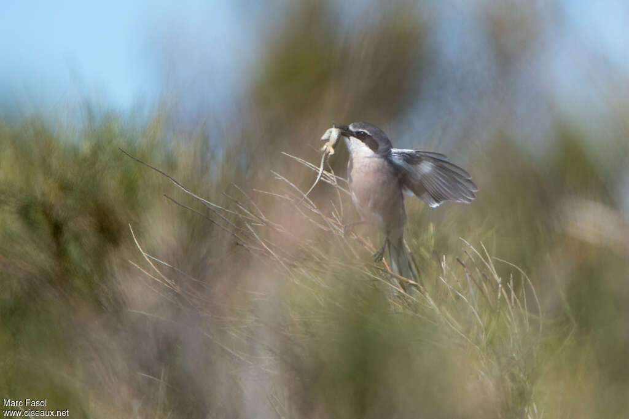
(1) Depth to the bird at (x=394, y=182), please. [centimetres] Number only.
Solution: 117.8
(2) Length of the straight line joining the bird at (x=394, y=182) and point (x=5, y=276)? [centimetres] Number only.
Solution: 44.3
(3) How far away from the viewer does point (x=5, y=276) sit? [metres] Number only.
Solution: 1.104
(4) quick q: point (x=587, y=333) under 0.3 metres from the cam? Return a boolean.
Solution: false
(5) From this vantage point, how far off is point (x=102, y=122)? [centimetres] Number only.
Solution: 111.2
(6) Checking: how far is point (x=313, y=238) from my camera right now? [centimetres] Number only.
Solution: 93.8
